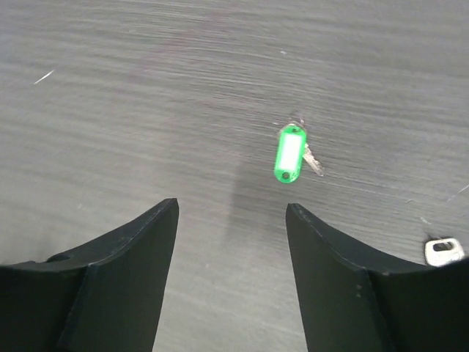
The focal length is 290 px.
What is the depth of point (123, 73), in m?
0.286
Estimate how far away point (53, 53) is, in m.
0.306
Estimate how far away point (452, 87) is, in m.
0.224
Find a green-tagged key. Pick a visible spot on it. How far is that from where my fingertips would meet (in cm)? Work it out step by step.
Where the fingertips would meet: at (230, 210), depth ~ 14.9 cm
Green-tagged key: at (292, 141), depth ~ 24.4 cm
Ahead = object depth - fingertip depth = 24.4 - 14.9 = 9.5 cm
Right of the fingertips ~ 5.1 cm
Down from the fingertips ~ -4.7 cm
Distance = sqrt(ahead**2 + right**2 + down**2) = sqrt(9.5**2 + 5.1**2 + (-4.7)**2) = 11.8 cm
